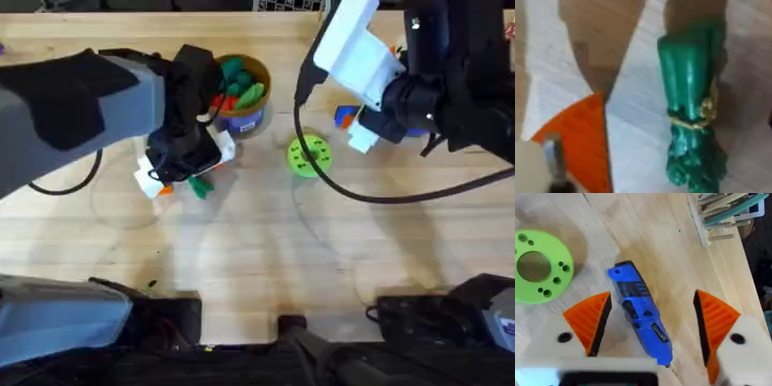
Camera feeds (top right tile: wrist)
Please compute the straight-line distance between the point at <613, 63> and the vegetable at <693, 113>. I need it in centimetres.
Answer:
Approximately 4.8 centimetres.
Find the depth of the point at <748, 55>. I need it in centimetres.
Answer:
Approximately 19.6 centimetres.
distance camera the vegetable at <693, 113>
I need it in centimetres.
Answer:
Approximately 18.2 centimetres.
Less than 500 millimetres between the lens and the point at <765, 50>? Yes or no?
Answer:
Yes.
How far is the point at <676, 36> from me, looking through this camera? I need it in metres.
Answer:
Approximately 0.179 metres.
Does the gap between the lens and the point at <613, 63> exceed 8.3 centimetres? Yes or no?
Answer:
Yes.
